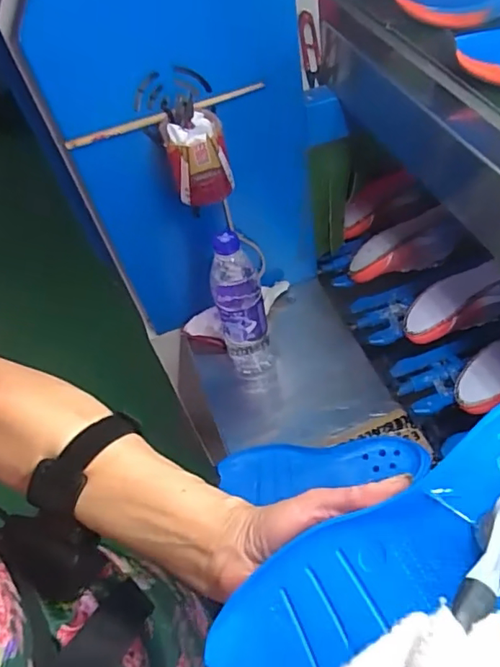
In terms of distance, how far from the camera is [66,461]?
36.5 centimetres

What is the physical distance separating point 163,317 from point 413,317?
1.266 feet

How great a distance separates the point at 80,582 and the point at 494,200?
0.625 m

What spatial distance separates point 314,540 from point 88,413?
0.184 metres

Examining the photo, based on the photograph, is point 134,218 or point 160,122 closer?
point 160,122

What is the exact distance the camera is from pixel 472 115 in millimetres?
477

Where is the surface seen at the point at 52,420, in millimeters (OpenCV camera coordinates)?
(-127, 57, 372)

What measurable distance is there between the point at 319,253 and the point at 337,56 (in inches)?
13.49

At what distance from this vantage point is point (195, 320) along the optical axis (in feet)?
2.655

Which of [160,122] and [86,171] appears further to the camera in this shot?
[86,171]

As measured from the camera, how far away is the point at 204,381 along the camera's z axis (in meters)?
0.850

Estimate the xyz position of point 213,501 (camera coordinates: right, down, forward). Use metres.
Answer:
(-0.021, 0.105, 0.342)

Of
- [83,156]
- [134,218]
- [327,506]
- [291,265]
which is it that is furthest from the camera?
[291,265]

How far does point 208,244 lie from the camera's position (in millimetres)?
749

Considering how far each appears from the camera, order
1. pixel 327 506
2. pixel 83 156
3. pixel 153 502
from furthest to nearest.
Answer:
pixel 83 156 > pixel 153 502 > pixel 327 506

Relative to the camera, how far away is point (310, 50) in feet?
2.058

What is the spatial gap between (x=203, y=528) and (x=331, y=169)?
1.951 ft

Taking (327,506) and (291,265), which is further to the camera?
(291,265)

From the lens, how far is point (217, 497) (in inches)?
13.60

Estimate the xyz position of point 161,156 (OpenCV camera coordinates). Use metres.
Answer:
(-0.102, -0.214, 0.649)

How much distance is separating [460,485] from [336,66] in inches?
22.85

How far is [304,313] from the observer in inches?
33.34

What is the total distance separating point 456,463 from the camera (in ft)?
0.811
